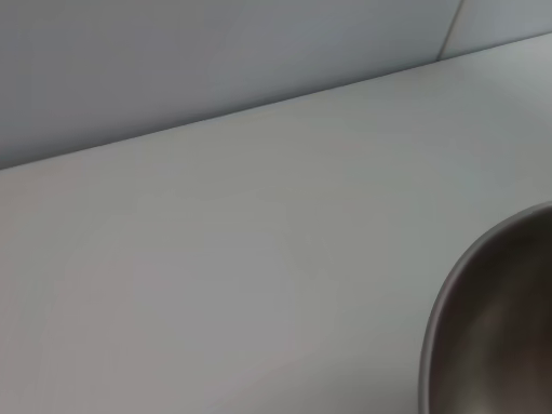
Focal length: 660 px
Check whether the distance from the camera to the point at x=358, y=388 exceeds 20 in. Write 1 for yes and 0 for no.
0

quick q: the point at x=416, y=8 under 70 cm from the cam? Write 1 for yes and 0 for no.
1

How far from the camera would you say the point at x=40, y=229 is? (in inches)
12.6 in.

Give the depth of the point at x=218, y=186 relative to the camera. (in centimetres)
Approximately 36.9 cm.

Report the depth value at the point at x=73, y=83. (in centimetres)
Roughly 35.1 cm.

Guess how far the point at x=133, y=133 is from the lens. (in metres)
The camera is 0.399 m from the point at x=133, y=133.

